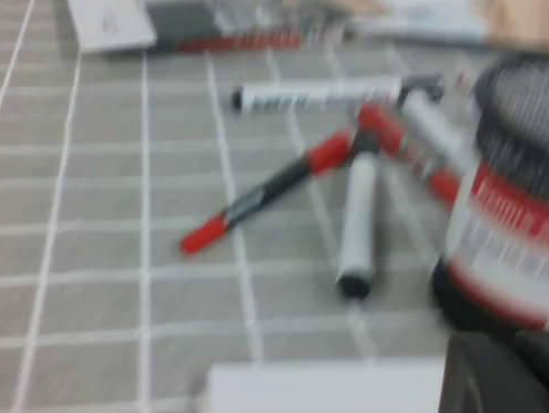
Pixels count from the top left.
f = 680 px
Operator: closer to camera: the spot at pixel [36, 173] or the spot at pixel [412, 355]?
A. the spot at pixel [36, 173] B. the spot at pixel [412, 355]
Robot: B. the spot at pixel [412, 355]
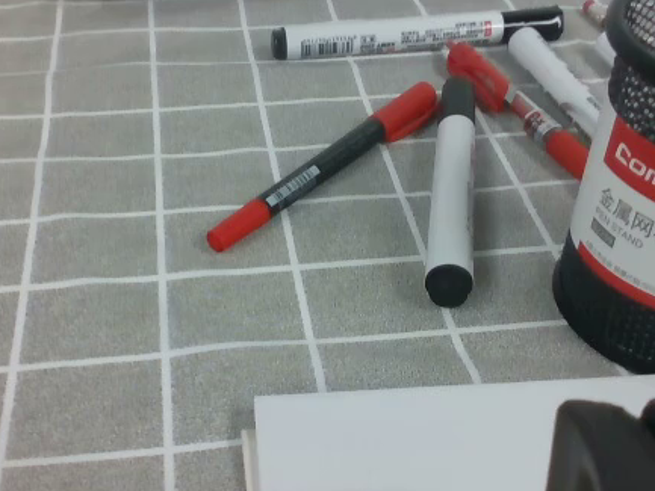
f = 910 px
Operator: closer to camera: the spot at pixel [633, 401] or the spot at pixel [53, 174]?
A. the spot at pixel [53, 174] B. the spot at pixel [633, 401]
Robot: B. the spot at pixel [633, 401]
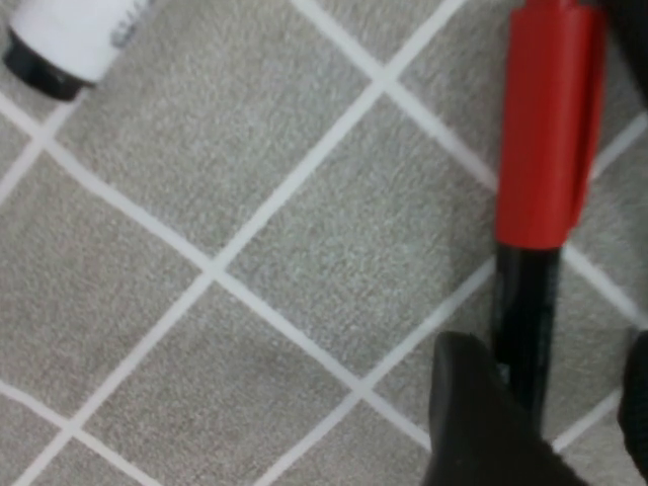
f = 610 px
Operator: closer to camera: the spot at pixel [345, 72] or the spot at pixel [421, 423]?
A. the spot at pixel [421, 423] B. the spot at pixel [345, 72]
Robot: B. the spot at pixel [345, 72]
